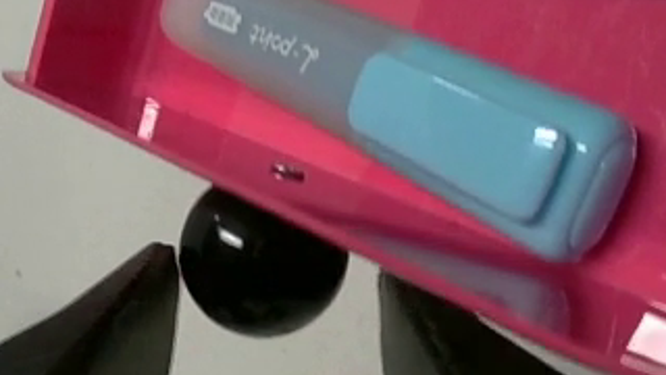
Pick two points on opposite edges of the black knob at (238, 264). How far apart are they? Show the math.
Physical size: about 2.8 cm
Opposite edges: (182, 237), (323, 307)
Apparent size = sqrt((323 - 182)^2 + (307 - 237)^2) = 157 px
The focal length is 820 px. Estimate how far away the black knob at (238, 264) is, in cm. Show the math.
Depth = focal length * physical size / apparent size = 820 * 2.8 / 157 = 14.6 cm
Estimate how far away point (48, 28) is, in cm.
19.4
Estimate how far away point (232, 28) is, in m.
0.165
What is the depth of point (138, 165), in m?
0.453
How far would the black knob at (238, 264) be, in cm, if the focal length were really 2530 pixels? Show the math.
Depth = focal length * physical size / apparent size = 2530 * 2.8 / 157 = 45.1 cm
